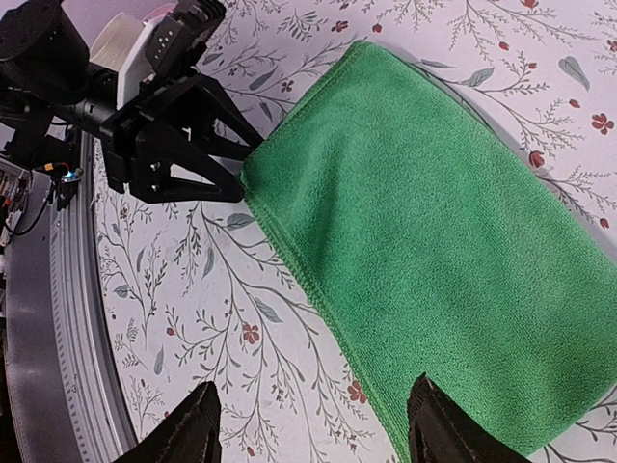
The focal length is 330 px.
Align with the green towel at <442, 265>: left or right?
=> Looks like right.
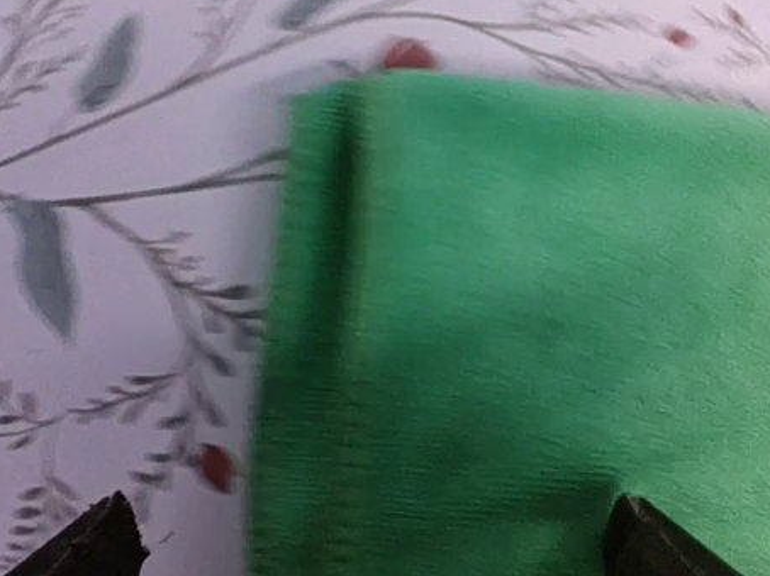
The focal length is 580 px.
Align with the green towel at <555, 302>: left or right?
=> Looks like right.
